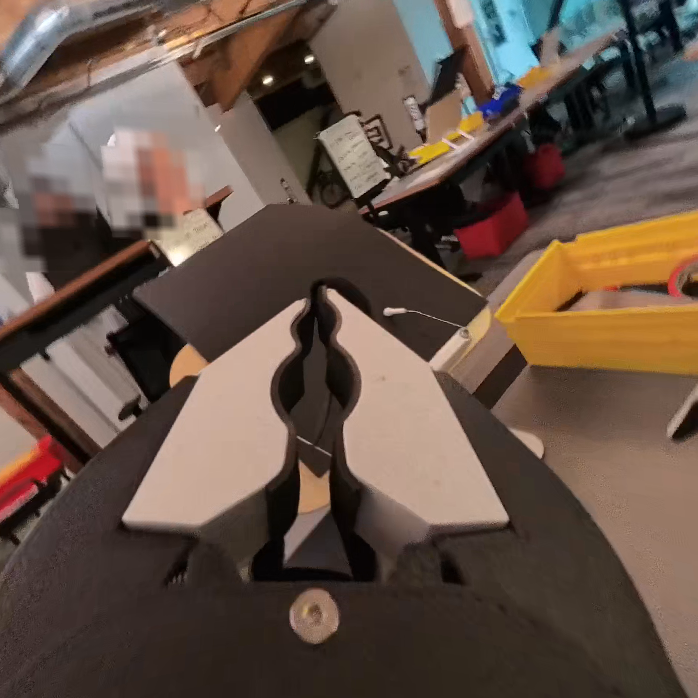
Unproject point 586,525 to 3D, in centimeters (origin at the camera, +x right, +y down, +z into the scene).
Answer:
(3.7, 2.8, 6.7)

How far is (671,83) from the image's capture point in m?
3.966

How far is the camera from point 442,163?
2579 mm

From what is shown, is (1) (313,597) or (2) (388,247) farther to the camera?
(2) (388,247)

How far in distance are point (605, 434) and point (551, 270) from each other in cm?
29.7

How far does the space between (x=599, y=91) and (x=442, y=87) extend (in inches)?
96.92

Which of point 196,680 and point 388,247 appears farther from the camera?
point 388,247

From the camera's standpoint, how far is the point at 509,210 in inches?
108.44

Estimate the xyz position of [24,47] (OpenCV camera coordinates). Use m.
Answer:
(-2.114, -1.963, 2.367)

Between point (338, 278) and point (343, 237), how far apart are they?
0.075 m

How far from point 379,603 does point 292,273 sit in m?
0.490

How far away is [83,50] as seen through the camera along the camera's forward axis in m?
3.167

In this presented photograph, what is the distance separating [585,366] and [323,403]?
0.375 metres

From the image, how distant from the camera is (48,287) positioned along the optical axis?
4.658ft

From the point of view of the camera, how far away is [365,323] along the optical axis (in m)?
0.115

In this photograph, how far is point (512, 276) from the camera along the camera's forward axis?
34.99 inches

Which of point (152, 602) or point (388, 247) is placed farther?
point (388, 247)

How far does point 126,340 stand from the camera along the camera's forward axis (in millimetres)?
1958

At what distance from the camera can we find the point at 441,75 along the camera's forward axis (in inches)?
90.91

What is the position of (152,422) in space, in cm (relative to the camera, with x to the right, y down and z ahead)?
(-4.1, 1.5, 7.9)
